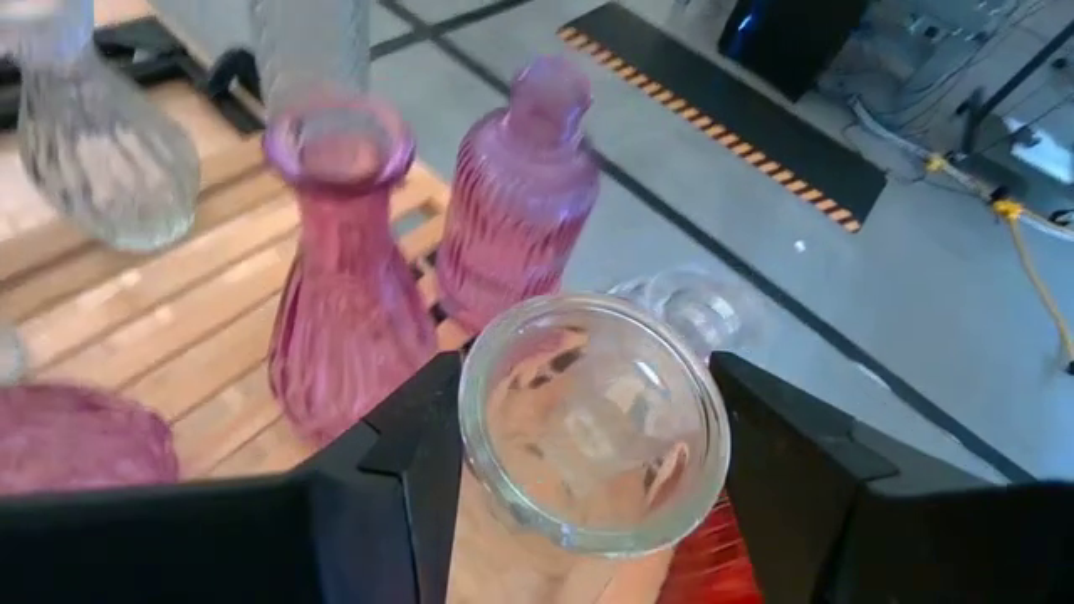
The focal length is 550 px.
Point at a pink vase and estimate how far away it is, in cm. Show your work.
Pixel: (524, 195)
Edges: (454, 180), (591, 209)
Size in pixels = sqrt((591 - 454)**2 + (209 - 180)**2) = 140 px
Real size ~ 5.8 cm
Distance from the camera = focal length * real size / size in pixels = 550 * 5.8 / 140 = 22.8 cm
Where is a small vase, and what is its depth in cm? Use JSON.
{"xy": [109, 156], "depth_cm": 22.5}
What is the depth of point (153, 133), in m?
0.23
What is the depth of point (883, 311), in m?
1.90
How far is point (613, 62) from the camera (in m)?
2.37
